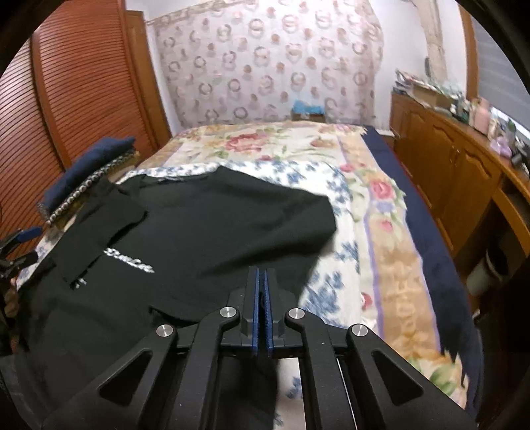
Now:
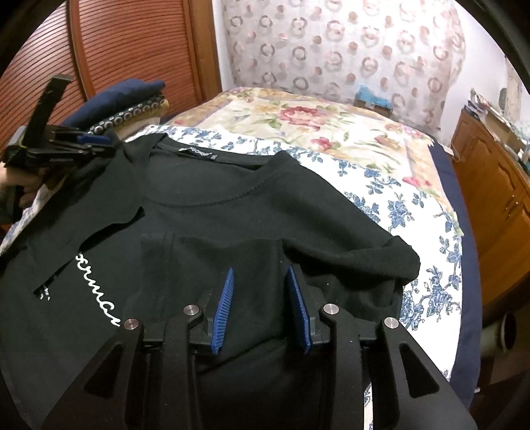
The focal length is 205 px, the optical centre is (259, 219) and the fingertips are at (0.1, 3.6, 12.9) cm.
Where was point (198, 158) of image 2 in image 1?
[173, 182]
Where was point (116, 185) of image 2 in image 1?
[122, 207]
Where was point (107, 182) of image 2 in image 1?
[113, 206]
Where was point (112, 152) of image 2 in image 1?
[108, 192]
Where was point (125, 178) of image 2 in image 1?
[127, 202]
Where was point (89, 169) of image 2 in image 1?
[95, 205]
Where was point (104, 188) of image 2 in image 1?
[113, 209]
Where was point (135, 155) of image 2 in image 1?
[129, 190]
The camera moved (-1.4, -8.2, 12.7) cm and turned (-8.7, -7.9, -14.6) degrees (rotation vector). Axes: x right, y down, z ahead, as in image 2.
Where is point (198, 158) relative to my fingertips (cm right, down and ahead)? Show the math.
Match in image 1: (173, 182)
Lens distortion: too large to triangulate
Depth ≈ 21.4 cm
Right of the camera ≈ -6.7 cm
Down from the camera ≈ -6.7 cm
From the fingertips = (right, down, depth) - fingertips = (-6.7, -6.7, 21.4) - (0.1, 3.6, 12.9) = (-6.8, -10.3, 8.5) cm
Between the fingers? no
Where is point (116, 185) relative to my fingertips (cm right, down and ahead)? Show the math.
Match in image 1: (122, 207)
Lens distortion: too large to triangulate
Depth ≈ 18.9 cm
Right of the camera ≈ -16.3 cm
Down from the camera ≈ -3.8 cm
From the fingertips = (right, down, depth) - fingertips = (-16.3, -3.8, 18.9) - (0.1, 3.6, 12.9) = (-16.4, -7.4, 6.0) cm
Between the fingers? no
